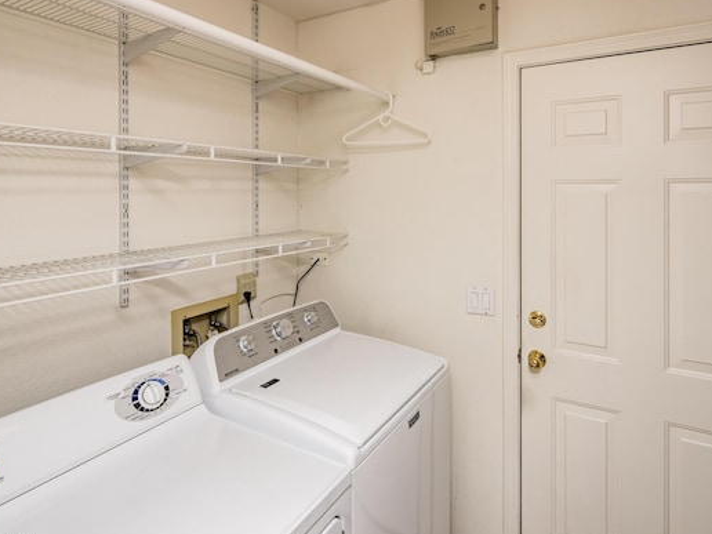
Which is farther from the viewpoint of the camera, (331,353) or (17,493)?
(331,353)

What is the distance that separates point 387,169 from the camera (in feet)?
6.86

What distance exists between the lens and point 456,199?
1.92 m

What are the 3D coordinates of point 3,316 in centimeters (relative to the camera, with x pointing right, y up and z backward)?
(-95, -14, -132)

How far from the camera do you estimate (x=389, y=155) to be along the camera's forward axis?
208 cm

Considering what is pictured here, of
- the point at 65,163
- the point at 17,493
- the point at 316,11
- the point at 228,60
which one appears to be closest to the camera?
the point at 17,493

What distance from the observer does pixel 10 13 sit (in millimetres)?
1324

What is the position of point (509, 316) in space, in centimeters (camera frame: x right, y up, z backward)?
(61, -20, -183)

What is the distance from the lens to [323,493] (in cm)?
109

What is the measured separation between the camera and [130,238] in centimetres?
164

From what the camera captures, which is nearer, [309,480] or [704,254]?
[309,480]

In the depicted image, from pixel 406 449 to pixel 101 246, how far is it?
117 cm

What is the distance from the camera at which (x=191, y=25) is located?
1255mm

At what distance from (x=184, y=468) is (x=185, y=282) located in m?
0.82

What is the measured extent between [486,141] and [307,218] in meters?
0.95

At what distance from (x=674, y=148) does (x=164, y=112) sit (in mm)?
1756

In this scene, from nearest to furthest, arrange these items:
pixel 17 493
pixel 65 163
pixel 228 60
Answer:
pixel 17 493
pixel 65 163
pixel 228 60

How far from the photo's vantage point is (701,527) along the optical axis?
1.53 metres

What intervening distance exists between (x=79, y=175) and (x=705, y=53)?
6.56 ft

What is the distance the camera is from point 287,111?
2307 millimetres

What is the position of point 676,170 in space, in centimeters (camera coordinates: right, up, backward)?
(106, 32, -151)

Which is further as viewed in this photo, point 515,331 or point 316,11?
point 316,11

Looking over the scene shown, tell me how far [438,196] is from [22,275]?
4.69 ft
